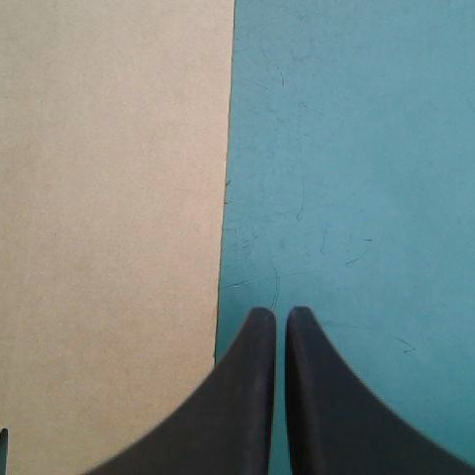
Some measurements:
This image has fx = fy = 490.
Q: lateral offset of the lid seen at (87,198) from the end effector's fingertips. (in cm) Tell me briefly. For the lid seen at (87,198): 10.4 cm left.
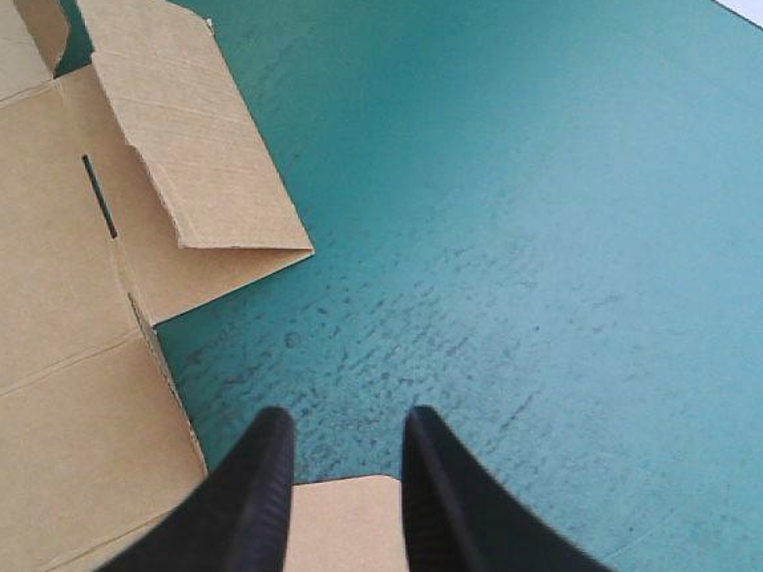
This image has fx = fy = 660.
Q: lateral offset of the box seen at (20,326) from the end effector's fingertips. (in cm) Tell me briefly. For the box seen at (20,326): 18.3 cm left.
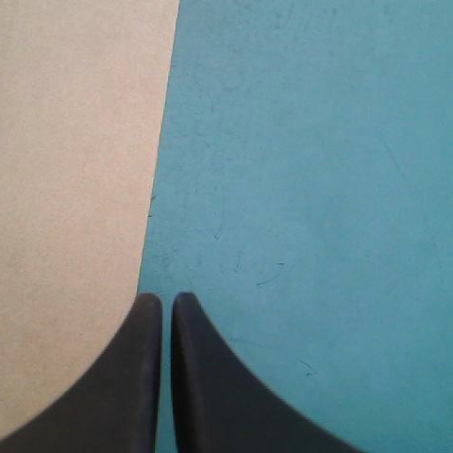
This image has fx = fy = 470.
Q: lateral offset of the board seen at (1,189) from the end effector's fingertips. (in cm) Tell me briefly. For the board seen at (1,189): 9.5 cm left.
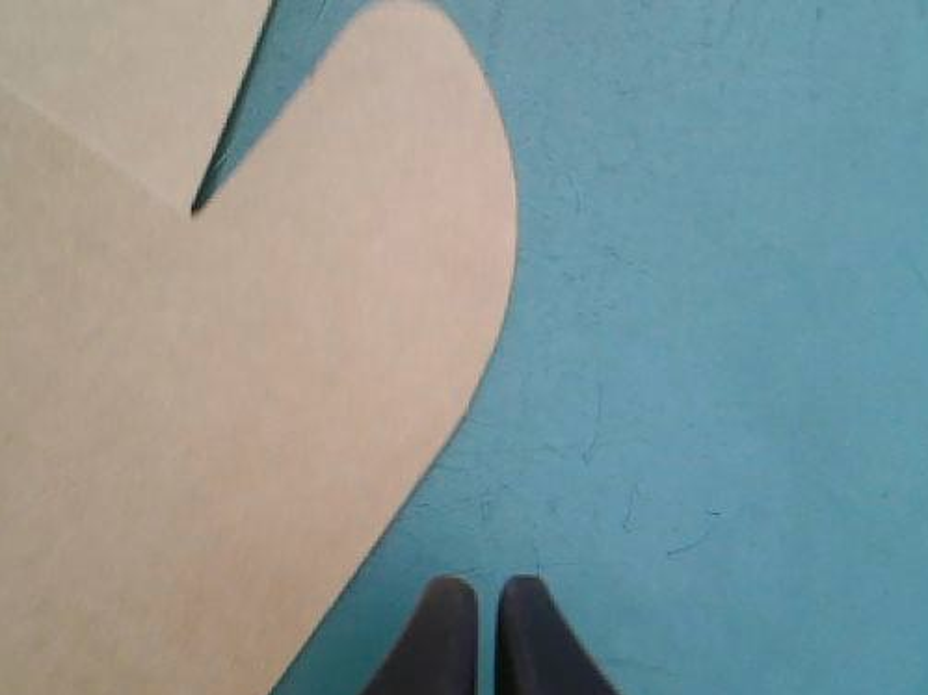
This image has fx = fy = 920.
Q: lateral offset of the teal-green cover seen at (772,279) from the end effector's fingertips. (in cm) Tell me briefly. For the teal-green cover seen at (772,279): 9.6 cm right.
